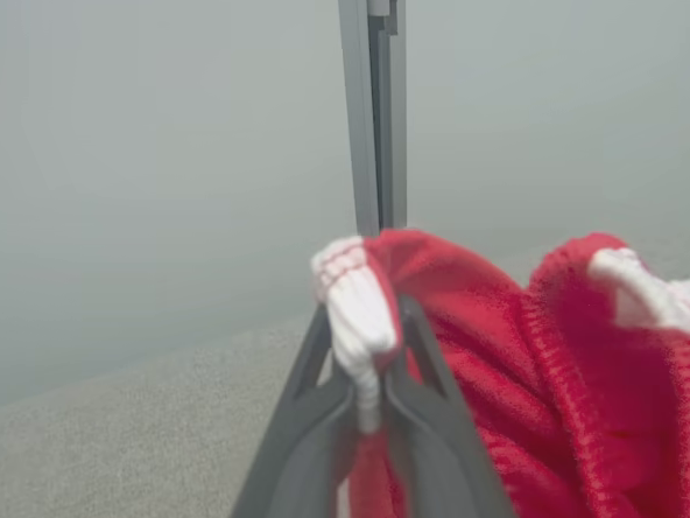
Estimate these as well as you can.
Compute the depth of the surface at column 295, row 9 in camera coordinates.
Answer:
Roughly 20.4 inches.
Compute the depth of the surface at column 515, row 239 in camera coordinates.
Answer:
Roughly 30.4 inches.
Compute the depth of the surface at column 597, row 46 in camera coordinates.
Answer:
Roughly 26.1 inches.
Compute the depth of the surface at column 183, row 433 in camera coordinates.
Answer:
Roughly 11.7 inches.
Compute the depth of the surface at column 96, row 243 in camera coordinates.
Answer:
Roughly 21.6 inches.
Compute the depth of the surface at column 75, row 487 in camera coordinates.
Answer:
Roughly 10.8 inches.
